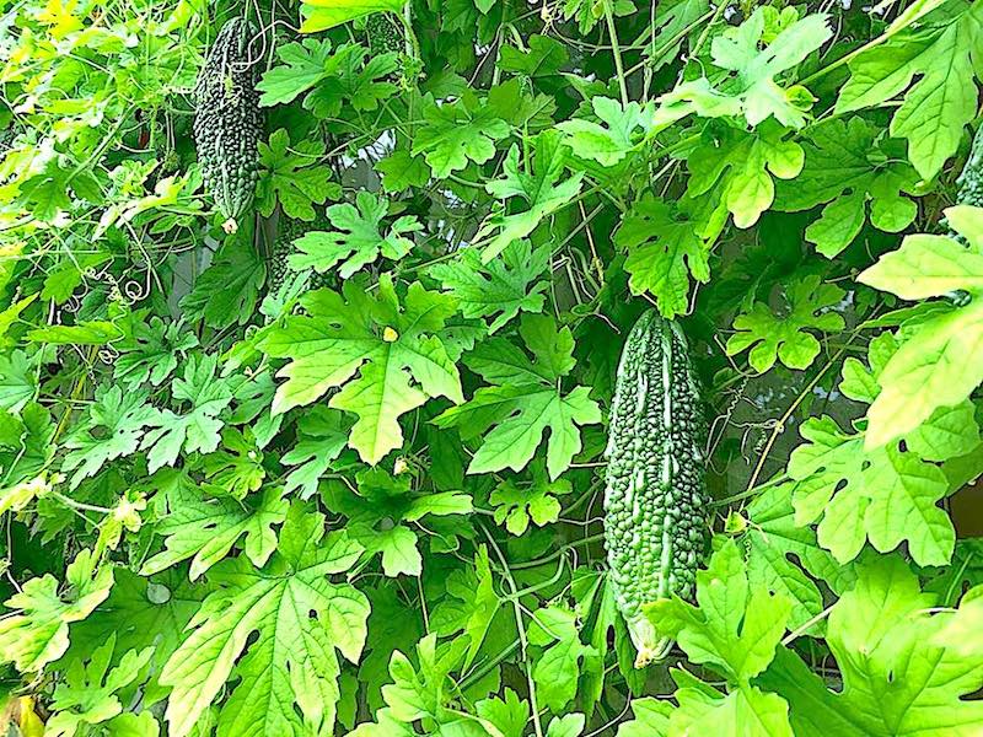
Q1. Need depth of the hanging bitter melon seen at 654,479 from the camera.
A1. The camera is 0.968 metres from the hanging bitter melon seen at 654,479.

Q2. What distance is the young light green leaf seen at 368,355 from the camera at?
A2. 1.072 metres from the camera.

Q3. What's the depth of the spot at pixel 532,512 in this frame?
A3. 1.069 metres, roughly.

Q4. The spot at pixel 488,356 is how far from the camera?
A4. 1.098 metres, roughly.

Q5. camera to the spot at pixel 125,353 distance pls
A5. Around 1.282 metres.

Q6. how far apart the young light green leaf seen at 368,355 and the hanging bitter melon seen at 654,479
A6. ~0.242 metres

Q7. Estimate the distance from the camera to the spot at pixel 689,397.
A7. Looks like 1.001 metres.

